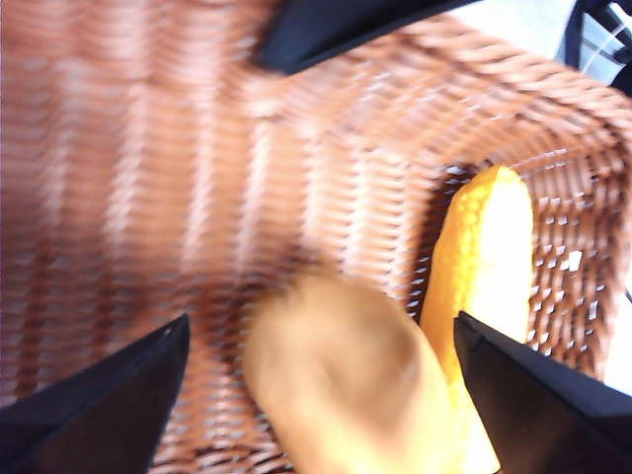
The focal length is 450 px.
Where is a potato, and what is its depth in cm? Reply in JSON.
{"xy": [346, 385], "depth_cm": 14.1}
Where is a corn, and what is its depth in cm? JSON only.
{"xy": [484, 286], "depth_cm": 19.1}
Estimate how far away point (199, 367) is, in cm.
17.0
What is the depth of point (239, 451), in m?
0.178
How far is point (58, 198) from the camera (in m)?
0.147
